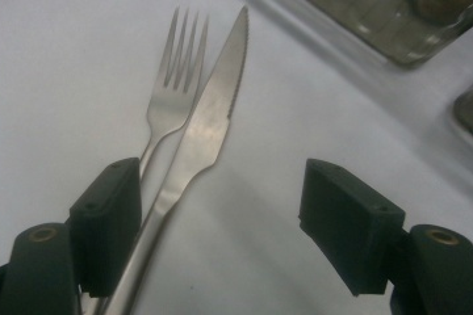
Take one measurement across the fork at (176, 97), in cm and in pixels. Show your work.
Real size ≈ 2.4 cm
Endpoints: (152, 91), (193, 102)
Size in the image = √((193 − 152)² + (102 − 91)²) = 42 px
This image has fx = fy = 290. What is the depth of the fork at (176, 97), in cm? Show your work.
Depth = focal length × real size / size in the image = 290 × 2.4 / 42 = 16.6 cm
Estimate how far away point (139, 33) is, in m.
0.17
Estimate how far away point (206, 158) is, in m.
0.15
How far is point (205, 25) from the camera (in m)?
0.17
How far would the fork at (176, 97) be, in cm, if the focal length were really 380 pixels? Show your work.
Depth = focal length × real size / size in the image = 380 × 2.4 / 42 = 21.7 cm
